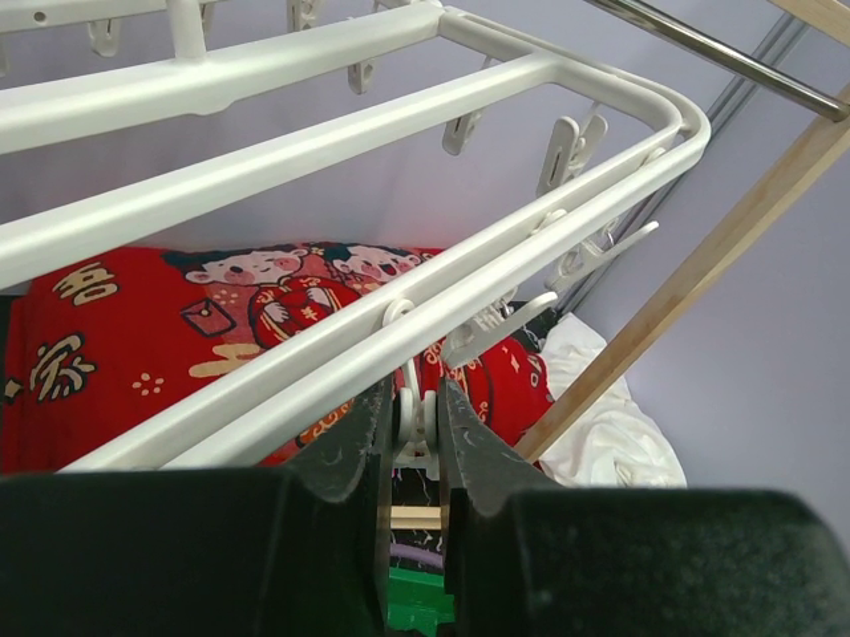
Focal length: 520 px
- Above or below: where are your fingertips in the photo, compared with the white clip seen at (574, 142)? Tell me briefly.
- In the photo, the fingertips are below the white clip seen at (574, 142).
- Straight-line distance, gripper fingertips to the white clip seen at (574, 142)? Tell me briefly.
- Roughly 0.151 m.
